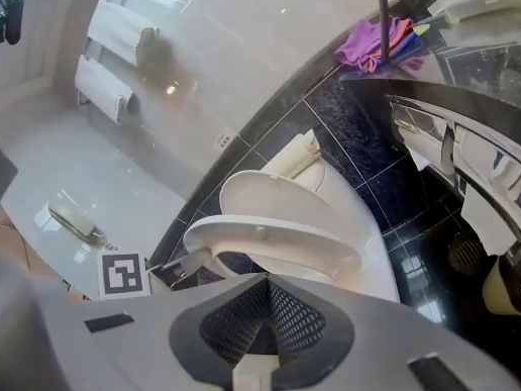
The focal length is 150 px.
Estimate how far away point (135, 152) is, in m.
0.566
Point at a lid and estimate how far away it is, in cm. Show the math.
Pixel: (252, 192)
Endpoints: (222, 188), (337, 213)
Size in pixels = √((337 − 222)² + (213 − 188)²) = 118 px
Actual size ≈ 31.4 cm
Distance = focal length × actual size ÷ size in pixels = 150 × 31.4 ÷ 118 = 39.9 cm
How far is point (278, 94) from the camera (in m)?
0.403
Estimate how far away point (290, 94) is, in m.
0.401
